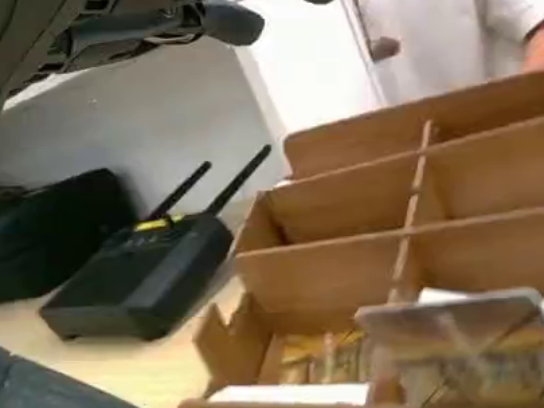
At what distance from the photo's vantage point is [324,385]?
249 mm

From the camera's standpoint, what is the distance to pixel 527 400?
16.8 centimetres

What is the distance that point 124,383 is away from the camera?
461 millimetres

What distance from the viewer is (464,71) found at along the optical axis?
95.7cm

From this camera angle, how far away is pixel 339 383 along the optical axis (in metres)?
0.265
